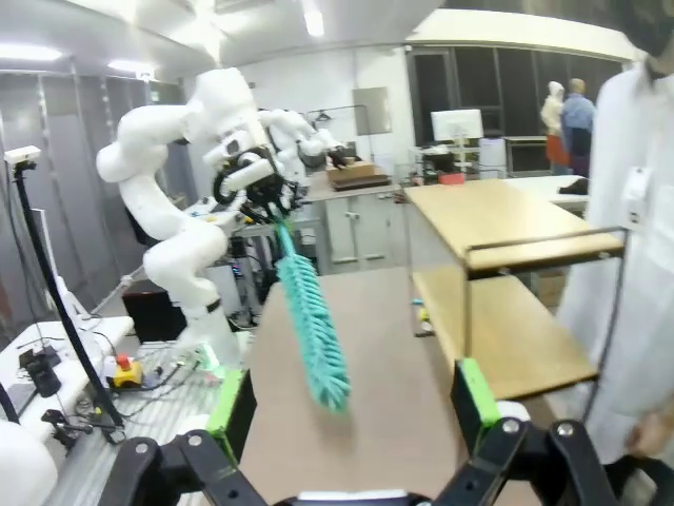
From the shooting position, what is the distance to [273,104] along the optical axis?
5.951m

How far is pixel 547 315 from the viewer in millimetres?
557

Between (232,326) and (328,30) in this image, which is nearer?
(232,326)

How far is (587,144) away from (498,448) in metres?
5.070

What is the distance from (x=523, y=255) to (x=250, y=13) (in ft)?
15.451

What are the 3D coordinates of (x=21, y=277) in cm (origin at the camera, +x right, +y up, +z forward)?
(-268.3, -13.3, 242.7)

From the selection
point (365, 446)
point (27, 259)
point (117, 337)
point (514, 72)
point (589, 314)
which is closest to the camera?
point (365, 446)

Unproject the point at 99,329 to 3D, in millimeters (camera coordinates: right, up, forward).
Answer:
(-814, -230, 1111)

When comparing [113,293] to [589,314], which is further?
[113,293]

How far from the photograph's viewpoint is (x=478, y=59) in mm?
6001

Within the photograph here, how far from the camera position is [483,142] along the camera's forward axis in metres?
4.859

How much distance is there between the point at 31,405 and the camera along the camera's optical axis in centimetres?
74.3

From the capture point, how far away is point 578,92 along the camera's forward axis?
348.8 cm

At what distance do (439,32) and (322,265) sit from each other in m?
5.307

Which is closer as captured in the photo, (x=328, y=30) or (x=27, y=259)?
(x=27, y=259)

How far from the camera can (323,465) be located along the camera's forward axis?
0.546 m

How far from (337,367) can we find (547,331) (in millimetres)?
328

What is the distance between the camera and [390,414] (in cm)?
63.4

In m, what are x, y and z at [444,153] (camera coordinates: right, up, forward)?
(1.508, 1.520, 5.025)

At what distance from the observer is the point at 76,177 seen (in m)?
3.255

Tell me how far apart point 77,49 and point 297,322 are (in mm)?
3923

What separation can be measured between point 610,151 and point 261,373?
0.867 m

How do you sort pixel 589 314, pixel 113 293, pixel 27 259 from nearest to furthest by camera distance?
1. pixel 589 314
2. pixel 27 259
3. pixel 113 293
